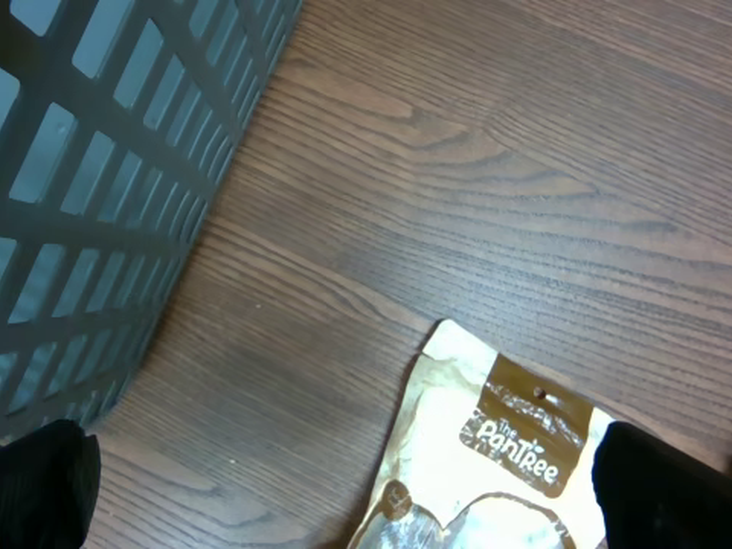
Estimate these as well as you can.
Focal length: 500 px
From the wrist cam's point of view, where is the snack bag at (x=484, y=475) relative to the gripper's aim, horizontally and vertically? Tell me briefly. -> Slide 9.5 cm right and 17.0 cm down.
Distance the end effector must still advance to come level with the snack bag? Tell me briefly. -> About 14.7 cm, forward only.
